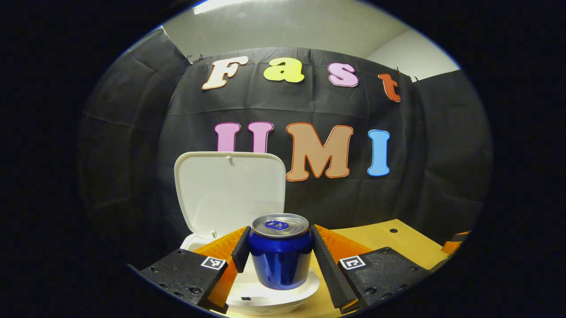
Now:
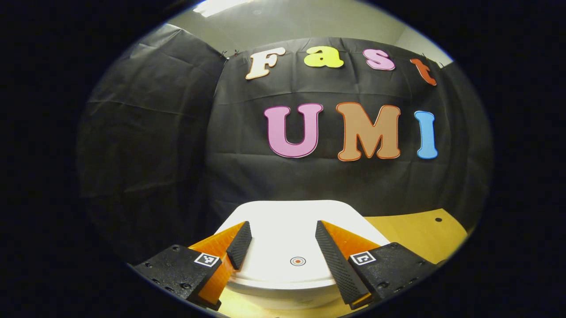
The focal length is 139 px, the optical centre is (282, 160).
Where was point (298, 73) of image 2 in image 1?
[255, 86]
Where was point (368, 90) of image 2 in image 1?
[322, 108]
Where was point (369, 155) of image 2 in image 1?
[317, 175]
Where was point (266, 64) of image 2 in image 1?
[225, 74]
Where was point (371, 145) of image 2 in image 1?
[319, 165]
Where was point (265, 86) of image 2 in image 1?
[219, 99]
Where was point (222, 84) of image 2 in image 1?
[178, 92]
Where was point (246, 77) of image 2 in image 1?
[203, 86]
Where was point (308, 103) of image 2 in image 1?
[259, 121]
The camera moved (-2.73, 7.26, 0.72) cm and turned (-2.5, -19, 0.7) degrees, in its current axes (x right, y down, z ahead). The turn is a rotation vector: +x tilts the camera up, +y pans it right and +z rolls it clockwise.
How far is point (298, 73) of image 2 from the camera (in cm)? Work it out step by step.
Same point in image 1: (255, 86)
Lens distortion: too large to triangulate
Depth by eye ≈ 60.4 cm
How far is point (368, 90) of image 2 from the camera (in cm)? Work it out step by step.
Same point in image 1: (322, 108)
Lens distortion: too large to triangulate
Depth by eye ≈ 49.4 cm
